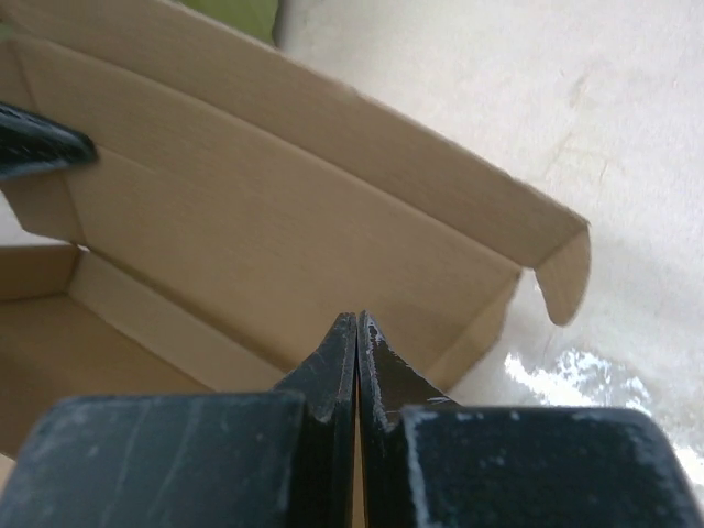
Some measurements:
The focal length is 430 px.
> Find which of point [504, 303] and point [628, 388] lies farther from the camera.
Point [628, 388]
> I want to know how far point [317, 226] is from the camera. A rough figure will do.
Roughly 17 cm
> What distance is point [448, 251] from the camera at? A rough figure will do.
Roughly 16 cm
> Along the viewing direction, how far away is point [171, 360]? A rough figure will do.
Roughly 23 cm
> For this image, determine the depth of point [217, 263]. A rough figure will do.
Roughly 20 cm
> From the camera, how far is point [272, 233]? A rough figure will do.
Roughly 18 cm
